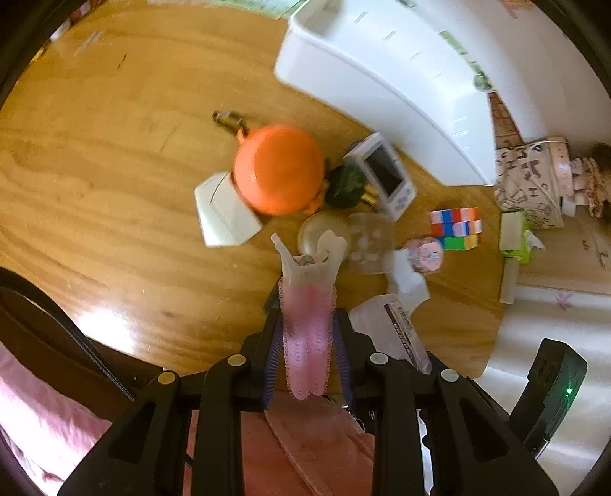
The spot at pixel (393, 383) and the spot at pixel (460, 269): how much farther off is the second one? ~267 mm.
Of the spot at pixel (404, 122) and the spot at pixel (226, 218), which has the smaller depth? The spot at pixel (226, 218).
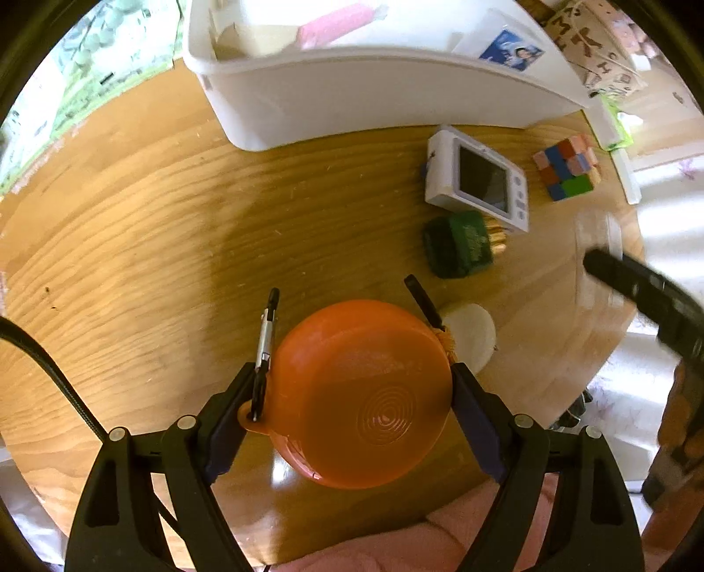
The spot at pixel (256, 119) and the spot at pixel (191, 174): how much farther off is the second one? ~30 mm.
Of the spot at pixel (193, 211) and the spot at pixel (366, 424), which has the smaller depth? The spot at pixel (366, 424).
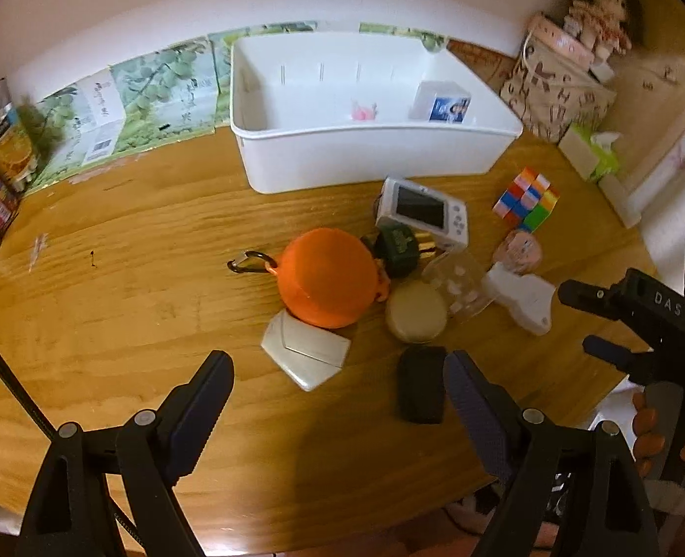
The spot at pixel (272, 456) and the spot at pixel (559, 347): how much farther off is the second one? ~65 mm.
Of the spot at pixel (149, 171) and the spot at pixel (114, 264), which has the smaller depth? The spot at pixel (114, 264).
